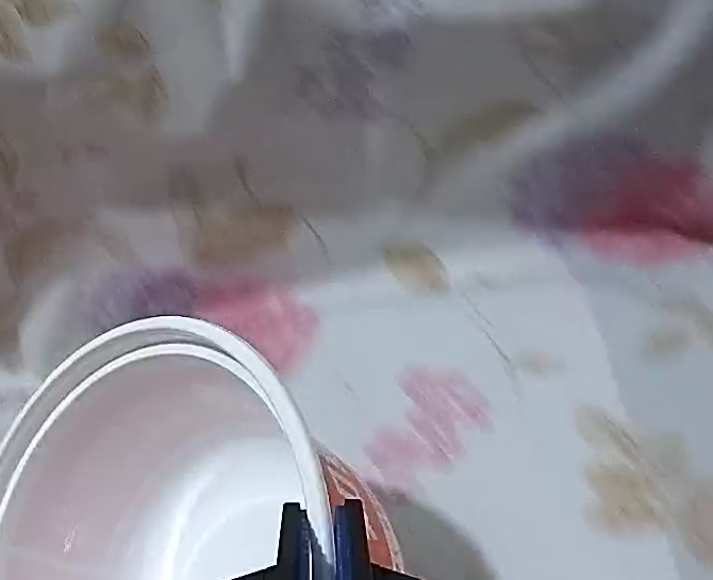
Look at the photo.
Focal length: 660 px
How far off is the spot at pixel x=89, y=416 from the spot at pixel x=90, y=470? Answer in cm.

1.8 cm

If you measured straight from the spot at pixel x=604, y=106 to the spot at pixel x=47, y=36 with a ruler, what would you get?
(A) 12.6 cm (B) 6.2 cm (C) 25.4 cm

C

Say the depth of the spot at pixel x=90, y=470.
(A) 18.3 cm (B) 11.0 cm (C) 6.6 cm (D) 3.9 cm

A

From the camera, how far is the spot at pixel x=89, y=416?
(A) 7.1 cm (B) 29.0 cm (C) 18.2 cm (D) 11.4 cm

C

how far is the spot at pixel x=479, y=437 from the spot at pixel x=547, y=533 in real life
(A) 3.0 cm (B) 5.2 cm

B

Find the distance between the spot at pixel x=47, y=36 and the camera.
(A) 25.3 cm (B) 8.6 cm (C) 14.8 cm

A

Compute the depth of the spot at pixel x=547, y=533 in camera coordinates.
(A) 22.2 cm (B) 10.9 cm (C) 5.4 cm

A

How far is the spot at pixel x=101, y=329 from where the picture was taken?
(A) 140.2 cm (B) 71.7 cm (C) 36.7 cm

C

